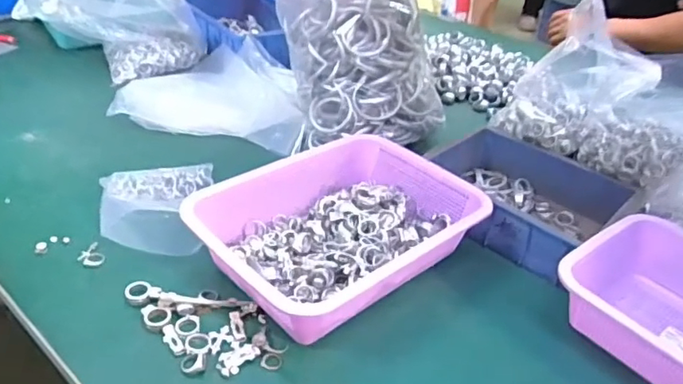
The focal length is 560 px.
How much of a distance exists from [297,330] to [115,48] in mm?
726

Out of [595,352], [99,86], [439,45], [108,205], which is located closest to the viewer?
[595,352]

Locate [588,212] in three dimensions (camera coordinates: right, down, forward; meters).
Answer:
(0.327, 0.027, 0.737)

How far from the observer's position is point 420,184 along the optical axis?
702 millimetres

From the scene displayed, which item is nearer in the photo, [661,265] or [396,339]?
[396,339]

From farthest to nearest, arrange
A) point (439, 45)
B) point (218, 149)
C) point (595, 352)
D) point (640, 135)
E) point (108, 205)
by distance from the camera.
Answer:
point (439, 45) → point (218, 149) → point (640, 135) → point (108, 205) → point (595, 352)

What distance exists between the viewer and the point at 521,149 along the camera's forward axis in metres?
0.79

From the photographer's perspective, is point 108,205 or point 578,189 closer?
point 108,205

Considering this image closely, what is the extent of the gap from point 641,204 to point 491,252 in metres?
0.20

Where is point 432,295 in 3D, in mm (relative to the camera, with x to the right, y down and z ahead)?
(100, 113, 609)

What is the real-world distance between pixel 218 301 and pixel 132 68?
610 millimetres

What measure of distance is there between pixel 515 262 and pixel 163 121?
0.56 metres

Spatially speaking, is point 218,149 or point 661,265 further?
point 218,149

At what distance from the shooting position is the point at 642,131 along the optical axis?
0.72 metres

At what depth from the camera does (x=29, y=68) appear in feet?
3.40

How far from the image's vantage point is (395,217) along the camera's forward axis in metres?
0.64

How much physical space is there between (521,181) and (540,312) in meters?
0.24

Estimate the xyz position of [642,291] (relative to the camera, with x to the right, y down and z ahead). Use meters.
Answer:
(0.341, 0.113, 0.632)

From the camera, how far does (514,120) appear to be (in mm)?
803

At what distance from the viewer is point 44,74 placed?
1017 millimetres

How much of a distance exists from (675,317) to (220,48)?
0.85 meters

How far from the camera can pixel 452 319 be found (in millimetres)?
584

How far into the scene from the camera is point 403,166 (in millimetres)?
720
